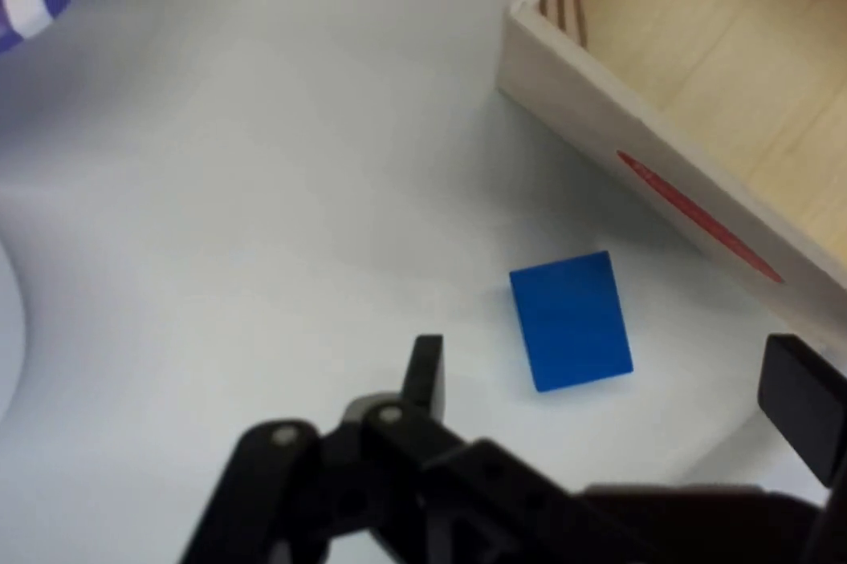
In a list sorted by decreasing x-coordinate, would an object exactly at the image centre come after or before the blue block seen at (572, 320)? After
To lose sight of the wooden box seen at (791, 104) as quickly as possible by panning, which way should the camera go, left or right? Left
Which way, left or right, should the blue block seen at (572, 320) be pushed, as seen from the camera, to bring it to the middle of the picture? Left
